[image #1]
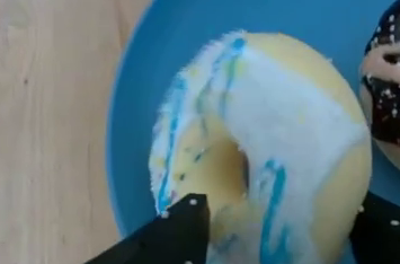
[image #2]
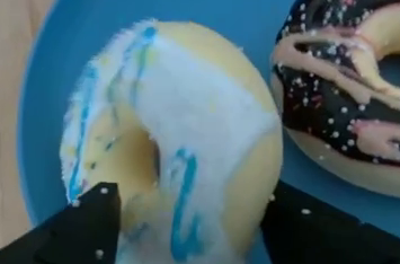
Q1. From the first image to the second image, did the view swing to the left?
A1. No

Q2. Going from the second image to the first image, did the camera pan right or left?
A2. Left

